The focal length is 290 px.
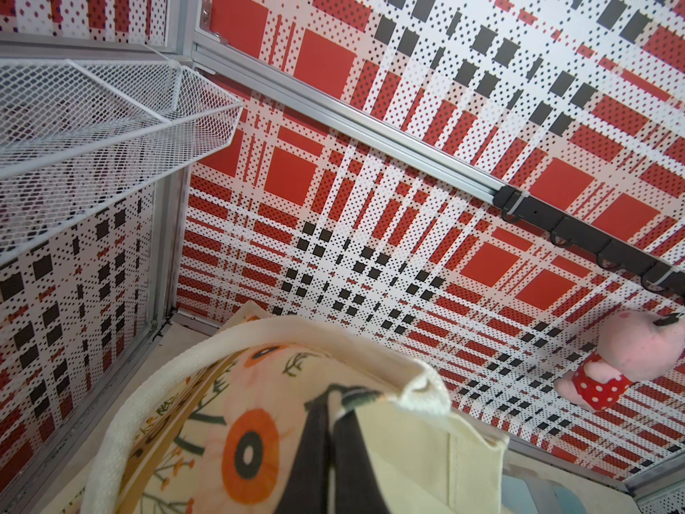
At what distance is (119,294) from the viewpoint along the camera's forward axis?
0.436 meters

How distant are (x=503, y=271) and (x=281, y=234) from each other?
1.282ft

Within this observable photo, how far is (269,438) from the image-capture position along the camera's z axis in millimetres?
109

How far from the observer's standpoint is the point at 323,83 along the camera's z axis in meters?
0.375

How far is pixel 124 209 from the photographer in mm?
375

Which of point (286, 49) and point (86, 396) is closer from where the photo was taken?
point (286, 49)

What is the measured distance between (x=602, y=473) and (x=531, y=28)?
97.0 cm

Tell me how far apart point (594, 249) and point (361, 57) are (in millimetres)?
411

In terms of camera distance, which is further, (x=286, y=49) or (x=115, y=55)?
(x=286, y=49)

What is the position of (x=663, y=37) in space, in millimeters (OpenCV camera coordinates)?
(358, -231, 337)

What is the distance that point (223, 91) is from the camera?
32.3cm

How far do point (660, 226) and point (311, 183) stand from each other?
522 mm

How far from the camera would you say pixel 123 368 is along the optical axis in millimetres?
490

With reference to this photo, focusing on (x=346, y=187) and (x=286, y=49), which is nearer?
(x=286, y=49)

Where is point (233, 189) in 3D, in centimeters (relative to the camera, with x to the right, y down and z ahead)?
(-17.7, -10.3, 45.8)

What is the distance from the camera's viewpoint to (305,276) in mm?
550

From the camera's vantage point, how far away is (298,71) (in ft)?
1.208
